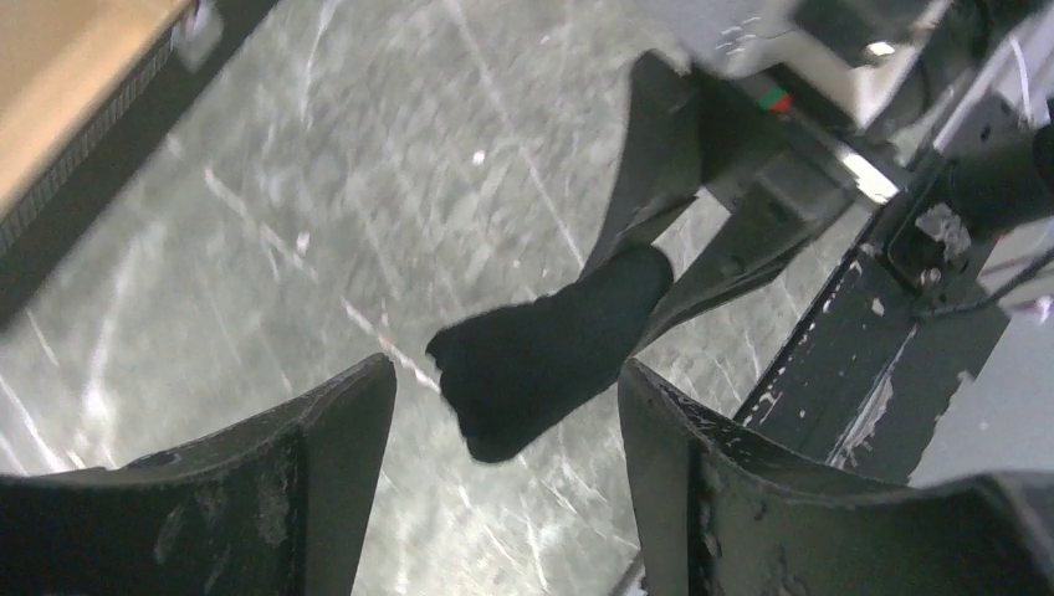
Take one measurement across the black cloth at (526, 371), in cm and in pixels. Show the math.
Real span ≈ 8.6 cm
Edges: (450, 405), (647, 320)
Span in pixels = √((647 - 450)² + (405 - 320)²) = 215 px
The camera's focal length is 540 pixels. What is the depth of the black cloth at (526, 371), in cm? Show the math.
Distance = focal length × real span / span in pixels = 540 × 8.6 / 215 = 21.6 cm
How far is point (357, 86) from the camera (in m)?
0.314
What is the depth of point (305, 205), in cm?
29.4
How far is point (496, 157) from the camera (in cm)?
32.6
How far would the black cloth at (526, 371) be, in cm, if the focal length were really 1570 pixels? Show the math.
Distance = focal length × real span / span in pixels = 1570 × 8.6 / 215 = 62.8 cm
